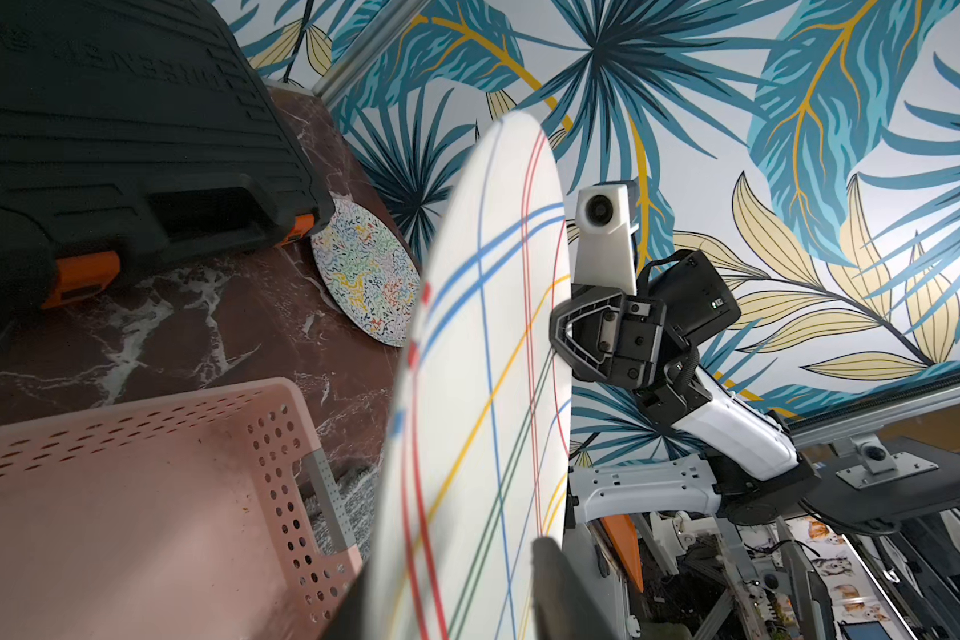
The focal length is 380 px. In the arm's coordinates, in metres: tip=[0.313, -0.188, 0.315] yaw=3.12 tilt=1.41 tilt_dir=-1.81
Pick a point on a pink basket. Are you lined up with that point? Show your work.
Pink basket: at (117, 547)
Spot straight below the gripper: below the image
Offset right in the image ≈ -0.001 m
Offset up in the image ≈ 0.066 m
Image right, in the arm's axes = (cos(yaw), sin(yaw)) = (cos(3.12), sin(3.12)) = (-1.000, 0.022)
Image up, in the arm's axes = (-sin(yaw), cos(yaw)) = (-0.022, -1.000)
Move = offset right × image right + offset up × image up = -0.001 × (-1.000, 0.022) + 0.066 × (-0.022, -1.000) = (0.000, -0.066) m
Target = tip + move = (0.313, -0.188) + (0.000, -0.066) = (0.313, -0.254) m
Length of the move = √(0.000² + (-0.066)²) = 0.066 m
Lined up (within 0.02 m)? 0.066 ≥ 0.02, so no
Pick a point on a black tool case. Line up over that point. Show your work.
Black tool case: at (109, 149)
Spot straight below the gripper: below the image
Offset right in the image ≈ -0.163 m
Offset up in the image ≈ 0.267 m
Image right, in the arm's axes = (cos(yaw), sin(yaw)) = (cos(3.12), sin(3.12)) = (-1.000, 0.022)
Image up, in the arm's axes = (-sin(yaw), cos(yaw)) = (-0.022, -1.000)
Move = offset right × image right + offset up × image up = -0.163 × (-1.000, 0.022) + 0.267 × (-0.022, -1.000) = (0.157, -0.271) m
Target = tip + move = (0.313, -0.188) + (0.157, -0.271) = (0.470, -0.459) m
Length of the move = √(0.157² + (-0.271)²) = 0.313 m
Lined up before moving (within 0.02 m)? 0.313 ≥ 0.02, so no
